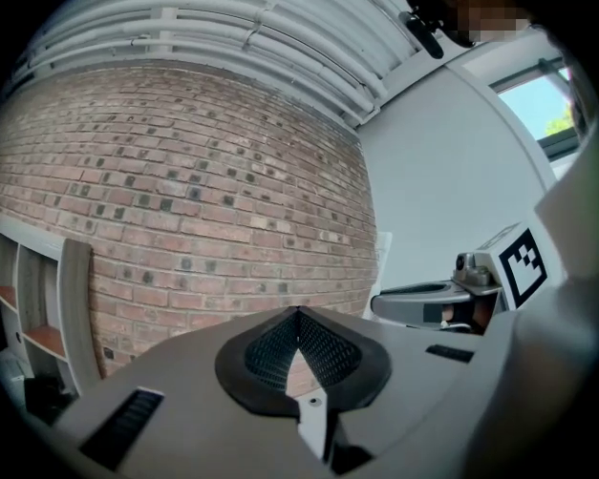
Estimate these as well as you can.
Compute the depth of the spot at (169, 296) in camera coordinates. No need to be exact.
32 cm

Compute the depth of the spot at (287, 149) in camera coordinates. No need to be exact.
66 cm

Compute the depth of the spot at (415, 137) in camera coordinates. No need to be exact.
77 cm

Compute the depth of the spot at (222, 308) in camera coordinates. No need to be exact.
40 cm

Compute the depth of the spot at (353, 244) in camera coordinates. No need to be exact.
79 cm

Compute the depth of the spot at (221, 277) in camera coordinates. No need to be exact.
42 cm

